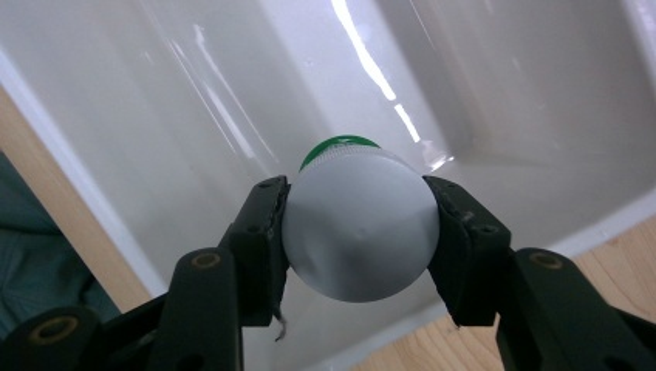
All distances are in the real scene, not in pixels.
What is the direct line distance between point <489, 249> and point <440, 146>?
=> Close to 16.8 centimeters.
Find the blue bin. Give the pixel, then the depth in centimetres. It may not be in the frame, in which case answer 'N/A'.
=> N/A
Can you see the white bin? Write 1 for yes and 0 for no.
=> 1
please estimate depth for point <285, 85>
=> Looks like 22.4 centimeters.
